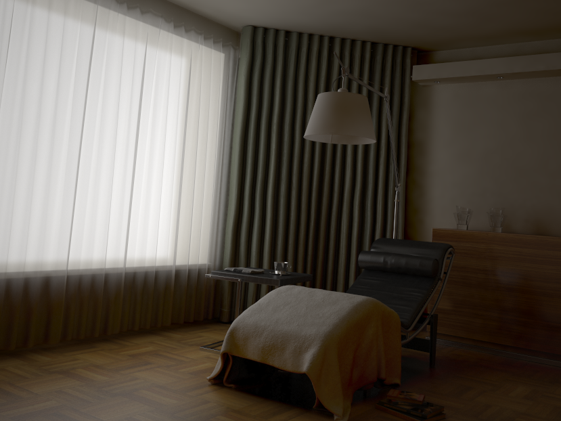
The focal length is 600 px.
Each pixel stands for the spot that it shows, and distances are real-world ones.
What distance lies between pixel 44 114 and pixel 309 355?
2.17m

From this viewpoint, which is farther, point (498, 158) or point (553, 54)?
point (498, 158)

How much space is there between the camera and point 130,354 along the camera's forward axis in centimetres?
379

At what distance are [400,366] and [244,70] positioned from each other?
2711mm

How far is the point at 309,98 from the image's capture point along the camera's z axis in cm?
503

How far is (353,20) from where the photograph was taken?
4.59m

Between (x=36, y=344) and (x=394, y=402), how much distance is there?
2288 mm

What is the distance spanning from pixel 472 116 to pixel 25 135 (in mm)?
3500

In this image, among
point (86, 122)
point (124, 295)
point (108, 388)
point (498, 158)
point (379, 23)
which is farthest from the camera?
point (498, 158)

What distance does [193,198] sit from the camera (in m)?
4.73

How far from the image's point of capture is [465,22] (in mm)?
4428

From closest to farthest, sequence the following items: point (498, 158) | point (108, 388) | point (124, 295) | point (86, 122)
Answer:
point (108, 388)
point (86, 122)
point (124, 295)
point (498, 158)

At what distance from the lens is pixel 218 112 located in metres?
4.83

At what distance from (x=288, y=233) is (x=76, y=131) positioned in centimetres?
195

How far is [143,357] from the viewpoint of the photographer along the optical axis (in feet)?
12.2

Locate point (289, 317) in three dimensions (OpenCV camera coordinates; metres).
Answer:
(0.05, 0.55, 3.12)

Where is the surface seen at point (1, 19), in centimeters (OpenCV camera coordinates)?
(-159, -109, 338)

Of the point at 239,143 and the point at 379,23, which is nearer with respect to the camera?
the point at 379,23

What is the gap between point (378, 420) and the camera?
2.85 metres

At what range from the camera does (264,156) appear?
4951 millimetres

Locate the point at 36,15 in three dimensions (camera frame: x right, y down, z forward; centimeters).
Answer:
(-147, -117, 357)

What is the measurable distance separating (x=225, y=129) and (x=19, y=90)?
177cm

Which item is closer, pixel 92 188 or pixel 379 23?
pixel 92 188
